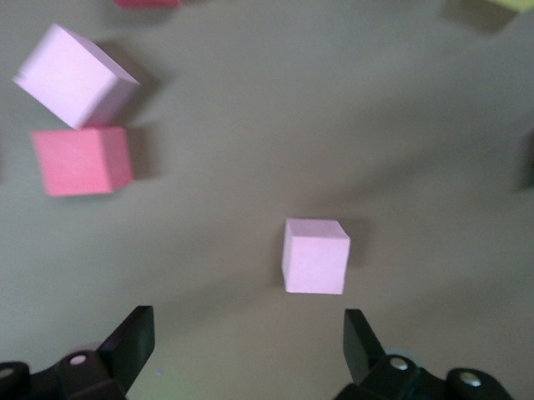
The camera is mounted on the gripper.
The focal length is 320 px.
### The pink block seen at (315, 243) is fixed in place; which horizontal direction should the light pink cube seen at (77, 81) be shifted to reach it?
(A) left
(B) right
(B)

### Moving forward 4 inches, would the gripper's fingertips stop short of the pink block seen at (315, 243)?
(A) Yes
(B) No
(A)

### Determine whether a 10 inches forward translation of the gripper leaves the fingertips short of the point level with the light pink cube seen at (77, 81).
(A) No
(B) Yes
(A)

